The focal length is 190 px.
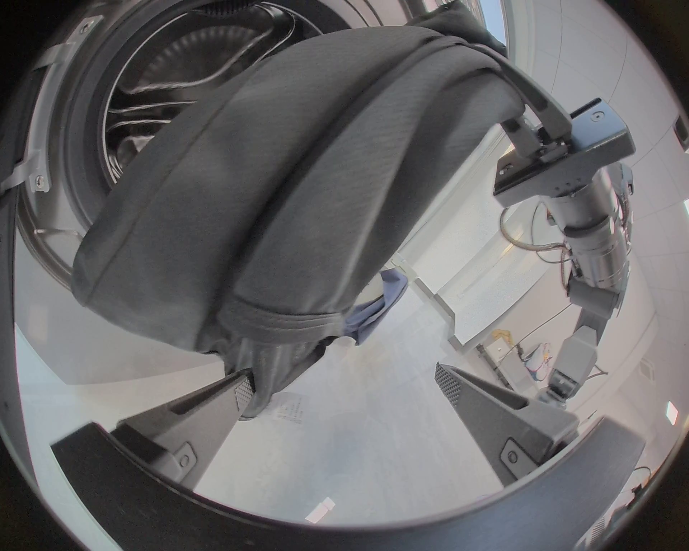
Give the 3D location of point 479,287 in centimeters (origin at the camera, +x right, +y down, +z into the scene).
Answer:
(178.9, 16.7, 213.6)

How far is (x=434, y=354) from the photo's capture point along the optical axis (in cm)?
123.6

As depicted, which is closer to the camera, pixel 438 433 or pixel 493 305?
pixel 438 433

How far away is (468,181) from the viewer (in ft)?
5.993

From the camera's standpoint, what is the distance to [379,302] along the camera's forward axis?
0.622 meters

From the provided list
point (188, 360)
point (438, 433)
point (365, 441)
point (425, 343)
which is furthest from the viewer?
point (425, 343)

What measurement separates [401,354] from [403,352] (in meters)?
0.032

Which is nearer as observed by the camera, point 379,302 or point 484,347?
point 379,302

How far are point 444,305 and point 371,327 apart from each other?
2.143 meters

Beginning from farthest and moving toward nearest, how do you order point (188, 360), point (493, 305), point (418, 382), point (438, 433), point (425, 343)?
point (493, 305)
point (425, 343)
point (418, 382)
point (438, 433)
point (188, 360)

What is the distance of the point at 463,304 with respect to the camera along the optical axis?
2270 mm

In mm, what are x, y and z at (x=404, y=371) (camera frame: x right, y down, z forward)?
(310, 498, 868)

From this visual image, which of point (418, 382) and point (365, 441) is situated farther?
point (418, 382)

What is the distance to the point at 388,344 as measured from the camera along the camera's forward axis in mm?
959

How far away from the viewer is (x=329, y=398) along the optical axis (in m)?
0.516

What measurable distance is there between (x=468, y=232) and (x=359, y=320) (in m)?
2.055

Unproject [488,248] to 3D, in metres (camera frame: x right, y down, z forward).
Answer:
(1.825, -0.348, 1.994)

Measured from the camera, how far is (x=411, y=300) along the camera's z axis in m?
1.849

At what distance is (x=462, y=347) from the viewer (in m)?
1.559

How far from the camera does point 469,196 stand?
6.112ft

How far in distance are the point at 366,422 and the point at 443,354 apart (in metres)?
1.099

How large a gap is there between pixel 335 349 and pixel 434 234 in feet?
6.477

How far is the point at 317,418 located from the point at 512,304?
72.55 inches
